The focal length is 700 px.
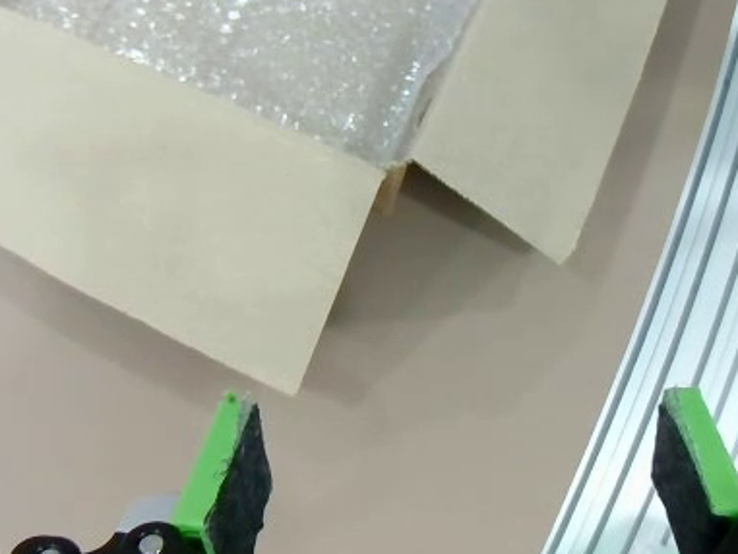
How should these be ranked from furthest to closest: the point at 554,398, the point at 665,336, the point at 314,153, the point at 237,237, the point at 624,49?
1. the point at 665,336
2. the point at 554,398
3. the point at 624,49
4. the point at 237,237
5. the point at 314,153

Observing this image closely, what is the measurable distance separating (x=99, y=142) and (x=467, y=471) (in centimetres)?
26.7

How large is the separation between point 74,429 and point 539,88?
0.327m

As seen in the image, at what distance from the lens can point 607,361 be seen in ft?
1.295

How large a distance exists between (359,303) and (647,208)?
18.3 cm

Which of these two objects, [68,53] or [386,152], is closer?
[68,53]

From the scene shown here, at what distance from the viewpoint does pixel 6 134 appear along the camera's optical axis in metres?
0.340

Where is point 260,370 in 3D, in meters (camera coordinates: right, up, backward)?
(-0.056, -0.049, -0.358)

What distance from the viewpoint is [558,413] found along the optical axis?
393 millimetres

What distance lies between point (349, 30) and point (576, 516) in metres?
0.409

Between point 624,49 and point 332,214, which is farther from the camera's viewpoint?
point 624,49

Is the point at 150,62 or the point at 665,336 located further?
the point at 665,336

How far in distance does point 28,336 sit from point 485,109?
300mm

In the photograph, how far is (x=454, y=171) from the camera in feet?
1.009

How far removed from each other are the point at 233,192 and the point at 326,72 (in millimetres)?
121

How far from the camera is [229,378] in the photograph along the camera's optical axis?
0.397 metres

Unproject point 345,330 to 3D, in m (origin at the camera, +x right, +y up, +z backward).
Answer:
(-0.013, -0.030, -0.398)

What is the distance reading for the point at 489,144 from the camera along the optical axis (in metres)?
0.317

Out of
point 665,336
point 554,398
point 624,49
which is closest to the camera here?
point 624,49

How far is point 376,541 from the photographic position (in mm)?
388

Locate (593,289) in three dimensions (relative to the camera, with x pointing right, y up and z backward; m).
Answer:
(0.132, -0.009, -0.398)

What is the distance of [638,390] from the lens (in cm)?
54.0

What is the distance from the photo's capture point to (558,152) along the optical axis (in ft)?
1.125
